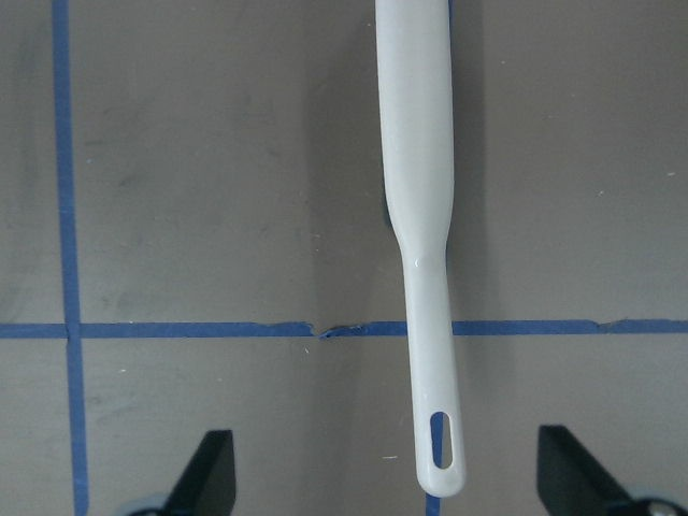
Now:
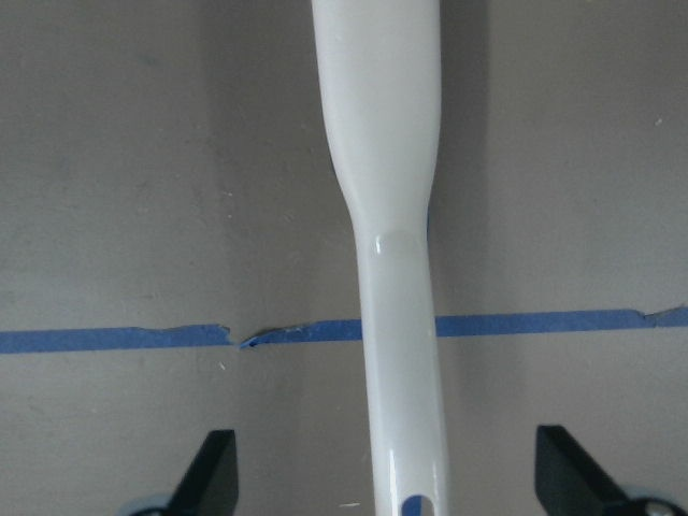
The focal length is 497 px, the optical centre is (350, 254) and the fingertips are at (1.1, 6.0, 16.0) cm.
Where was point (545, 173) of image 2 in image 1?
[524, 225]
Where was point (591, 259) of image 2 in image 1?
[558, 284]
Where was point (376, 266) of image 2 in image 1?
[417, 279]
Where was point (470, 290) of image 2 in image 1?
[475, 304]
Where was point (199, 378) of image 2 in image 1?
[290, 359]
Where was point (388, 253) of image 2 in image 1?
[424, 271]
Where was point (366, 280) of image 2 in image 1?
[410, 289]
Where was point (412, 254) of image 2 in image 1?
[438, 276]
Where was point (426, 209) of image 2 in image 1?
[445, 247]
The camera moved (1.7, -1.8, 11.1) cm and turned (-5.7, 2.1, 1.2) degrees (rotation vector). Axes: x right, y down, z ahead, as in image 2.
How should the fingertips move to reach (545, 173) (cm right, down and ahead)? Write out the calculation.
Match in image 1: (524, 225)
Lens distortion: small
With the camera's turn undone = (524, 225) rotated by (5.7, -2.1, -1.2) degrees = (504, 172)
Disparity in x = 504 − 545 = -41 px
Pixels from centre = 504 − 350 = 154 px
Depth = (focal length × move right − pixels from centre × move ahead) / disparity = (497 × 1.7 − 154 × 11.1) / (-41) = (844.9 − 1709.4) / (-41) = -864.5 / (-41) = 21.1 cm
Right of the camera = (x − centre x) × depth / focal length = (545 − 350) × 21.1 / 497 = 8.3 cm
Down from the camera = (y − centre y) × depth / focal length = (173 − 254) × 21.1 / 497 = -3.4 cm
From the fingertips = (right, down, depth) − fingertips = (8.3, -3.4, 21.1) − (1.1, 6.0, 16.0) = (7.2, -9.4, 5.1) cm
Is that point where the fingertips would close? no
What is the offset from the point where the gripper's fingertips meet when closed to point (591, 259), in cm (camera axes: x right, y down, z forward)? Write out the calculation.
Match in image 1: (558, 284)
Lens distortion: small
With the camera's turn undone = (558, 284) rotated by (5.7, -2.1, -1.2) degrees = (537, 230)
Disparity in x = 537 − 591 = -54 px
Pixels from centre = 537 − 350 = 187 px
Depth = (focal length × move right − pixels from centre × move ahead) / disparity = (497 × 1.7 − 187 × 11.1) / (-54) = (844.9 − 2075.7) / (-54) = -1230.8 / (-54) = 22.8 cm
Right of the camera = (x − centre x) × depth / focal length = (591 − 350) × 22.8 / 497 = 11.1 cm
Down from the camera = (y − centre y) × depth / focal length = (259 − 254) × 22.8 / 497 = 0.2 cm
From the fingertips = (right, down, depth) − fingertips = (11.1, 0.2, 22.8) − (1.1, 6.0, 16.0) = (10.0, -5.8, 6.8) cm
Is that point where the fingertips would close? no
